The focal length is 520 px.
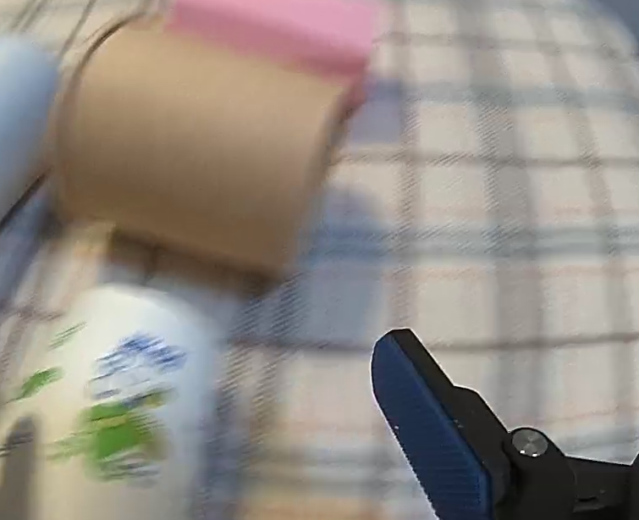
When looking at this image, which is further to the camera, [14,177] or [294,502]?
[14,177]

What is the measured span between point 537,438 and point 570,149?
0.675ft

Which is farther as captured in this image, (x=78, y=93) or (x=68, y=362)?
(x=78, y=93)

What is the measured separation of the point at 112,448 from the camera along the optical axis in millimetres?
116

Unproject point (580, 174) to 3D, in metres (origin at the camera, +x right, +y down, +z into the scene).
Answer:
(0.134, -0.037, 0.239)

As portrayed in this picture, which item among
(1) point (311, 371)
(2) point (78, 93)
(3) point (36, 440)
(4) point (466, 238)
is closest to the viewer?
(3) point (36, 440)

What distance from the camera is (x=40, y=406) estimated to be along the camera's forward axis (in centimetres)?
12.0

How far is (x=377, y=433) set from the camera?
0.18m

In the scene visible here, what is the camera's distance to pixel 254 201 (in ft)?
0.52

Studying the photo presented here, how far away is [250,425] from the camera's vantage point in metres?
0.18

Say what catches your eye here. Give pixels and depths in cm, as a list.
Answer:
- plaid-covered table [521,211]: 22.7 cm

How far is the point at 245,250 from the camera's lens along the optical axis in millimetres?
173

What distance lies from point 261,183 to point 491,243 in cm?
11.3

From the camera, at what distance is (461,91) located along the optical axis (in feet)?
0.88

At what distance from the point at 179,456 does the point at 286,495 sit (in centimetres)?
5.5

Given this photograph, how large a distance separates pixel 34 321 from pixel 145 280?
0.05 metres

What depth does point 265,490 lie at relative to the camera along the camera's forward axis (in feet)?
0.55

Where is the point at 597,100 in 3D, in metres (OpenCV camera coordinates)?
(0.170, -0.083, 0.268)
